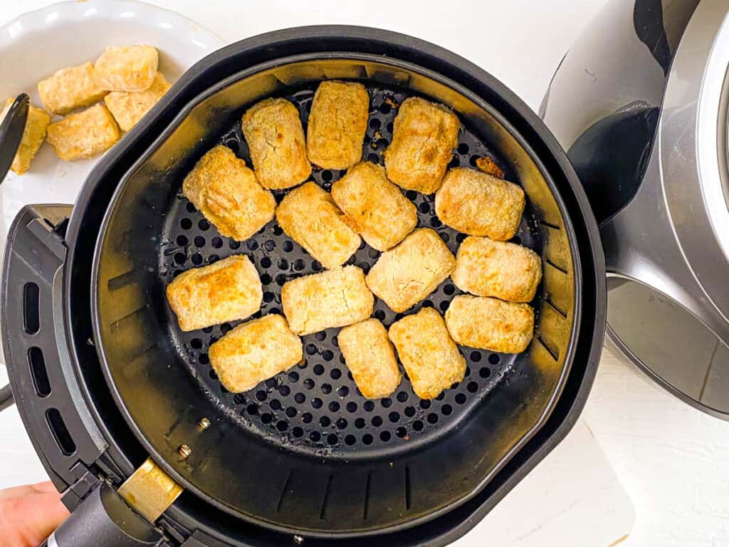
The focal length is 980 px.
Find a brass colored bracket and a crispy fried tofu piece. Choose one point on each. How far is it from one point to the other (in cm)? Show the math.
Brass colored bracket: at (149, 491), depth: about 41.3 cm
Crispy fried tofu piece: at (216, 293), depth: about 46.6 cm
Offset across the image: about 8.4 cm
Depth offset = 46.6 - 41.3 = 5.3 cm
Total distance = sqrt(offset across the image^2 + depth offset^2) = sqrt(8.4^2 + 5.3^2) = 9.9 cm
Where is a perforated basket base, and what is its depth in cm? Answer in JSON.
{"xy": [323, 369], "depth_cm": 49.4}
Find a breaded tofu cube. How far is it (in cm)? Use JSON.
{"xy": [421, 145], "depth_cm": 45.9}
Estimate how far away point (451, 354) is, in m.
0.477
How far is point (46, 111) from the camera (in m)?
0.539
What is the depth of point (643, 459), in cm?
53.4
